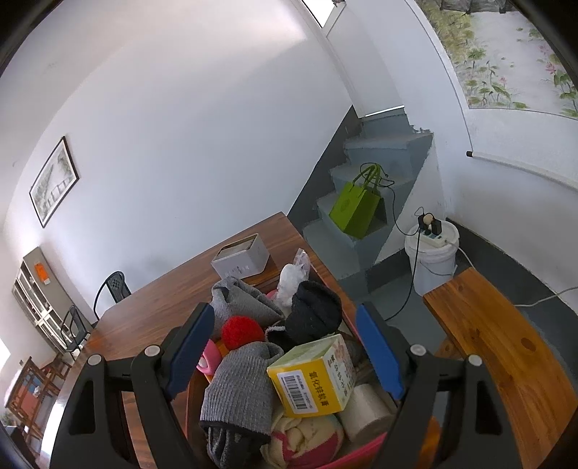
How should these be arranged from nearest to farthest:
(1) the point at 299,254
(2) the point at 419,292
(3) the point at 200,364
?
(3) the point at 200,364, (1) the point at 299,254, (2) the point at 419,292

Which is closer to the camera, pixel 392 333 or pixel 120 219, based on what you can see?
pixel 392 333

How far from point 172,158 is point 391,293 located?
77.25 inches

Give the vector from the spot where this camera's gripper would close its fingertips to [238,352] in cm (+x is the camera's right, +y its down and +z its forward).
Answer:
(-4.0, 5.5, 4.3)

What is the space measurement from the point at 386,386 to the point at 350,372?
0.092 metres

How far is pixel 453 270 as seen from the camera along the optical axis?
884 mm

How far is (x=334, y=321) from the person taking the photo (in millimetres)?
183

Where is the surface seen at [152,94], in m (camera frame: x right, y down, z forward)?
(-1.166, -1.349, 1.364)

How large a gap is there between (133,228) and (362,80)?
2456 mm

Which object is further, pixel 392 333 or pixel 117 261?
pixel 117 261

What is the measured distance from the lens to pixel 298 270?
0.264m

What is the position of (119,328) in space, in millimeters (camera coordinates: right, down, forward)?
(-538, 271, 540)

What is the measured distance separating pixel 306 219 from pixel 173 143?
54.44 inches

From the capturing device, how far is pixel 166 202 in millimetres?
1803

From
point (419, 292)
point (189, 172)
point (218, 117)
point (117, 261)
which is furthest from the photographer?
point (117, 261)

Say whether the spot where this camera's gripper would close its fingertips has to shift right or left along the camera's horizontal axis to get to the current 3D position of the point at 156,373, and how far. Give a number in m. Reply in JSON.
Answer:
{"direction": "left", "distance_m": 0.048}

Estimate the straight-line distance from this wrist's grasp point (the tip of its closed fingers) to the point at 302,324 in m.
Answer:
0.066

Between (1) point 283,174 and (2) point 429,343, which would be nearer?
(2) point 429,343

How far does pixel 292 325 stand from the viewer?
0.191 metres

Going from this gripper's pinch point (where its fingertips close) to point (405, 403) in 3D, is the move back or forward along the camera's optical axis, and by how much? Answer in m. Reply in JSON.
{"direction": "back", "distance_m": 0.082}

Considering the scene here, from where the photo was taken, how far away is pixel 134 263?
200.1 centimetres

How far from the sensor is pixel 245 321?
203 mm

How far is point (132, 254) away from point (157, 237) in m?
0.404

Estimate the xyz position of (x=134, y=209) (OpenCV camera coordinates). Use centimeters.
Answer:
(-145.7, -36.0, 177.9)

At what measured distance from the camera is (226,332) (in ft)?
0.638

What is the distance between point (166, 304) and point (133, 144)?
1815mm

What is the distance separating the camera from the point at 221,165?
1.736 m
